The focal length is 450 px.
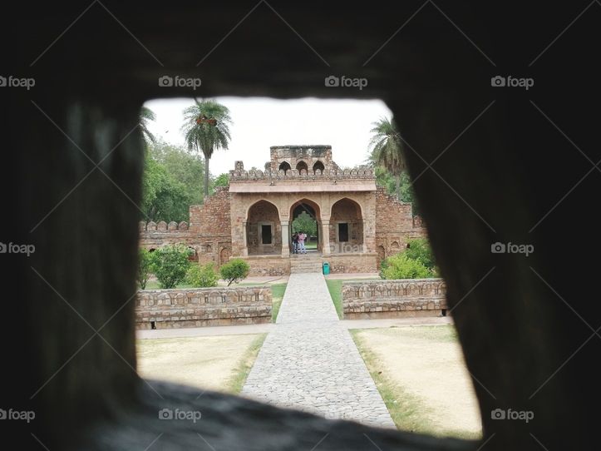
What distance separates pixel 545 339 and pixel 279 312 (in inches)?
453

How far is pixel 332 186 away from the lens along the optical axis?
25497 millimetres

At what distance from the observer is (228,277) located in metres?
20.0

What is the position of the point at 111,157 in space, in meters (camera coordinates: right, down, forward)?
(-1.75, -0.63, 4.31)

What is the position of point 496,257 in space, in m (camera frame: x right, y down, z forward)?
(1.32, 0.22, 2.93)

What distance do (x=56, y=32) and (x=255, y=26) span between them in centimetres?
120

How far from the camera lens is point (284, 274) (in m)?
24.6

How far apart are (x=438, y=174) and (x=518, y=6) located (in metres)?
1.41

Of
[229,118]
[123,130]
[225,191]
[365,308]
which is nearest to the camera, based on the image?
[123,130]

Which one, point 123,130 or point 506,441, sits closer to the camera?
point 506,441

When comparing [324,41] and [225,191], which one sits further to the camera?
[225,191]

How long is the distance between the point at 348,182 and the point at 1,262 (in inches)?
927

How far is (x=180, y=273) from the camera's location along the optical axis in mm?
16218

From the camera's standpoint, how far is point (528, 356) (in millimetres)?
2717

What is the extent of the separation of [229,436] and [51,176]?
2565 millimetres

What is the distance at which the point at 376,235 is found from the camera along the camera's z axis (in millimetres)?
26997

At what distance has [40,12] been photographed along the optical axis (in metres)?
2.58

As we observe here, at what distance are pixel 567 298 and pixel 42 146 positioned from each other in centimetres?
342

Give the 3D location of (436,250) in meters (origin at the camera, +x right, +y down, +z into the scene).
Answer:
(1.16, 0.22, 3.75)

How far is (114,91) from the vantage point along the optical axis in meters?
3.72

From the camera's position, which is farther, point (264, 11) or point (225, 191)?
point (225, 191)

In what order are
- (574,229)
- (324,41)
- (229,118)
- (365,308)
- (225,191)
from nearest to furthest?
(574,229)
(324,41)
(365,308)
(225,191)
(229,118)

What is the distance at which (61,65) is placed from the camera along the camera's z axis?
3063 millimetres
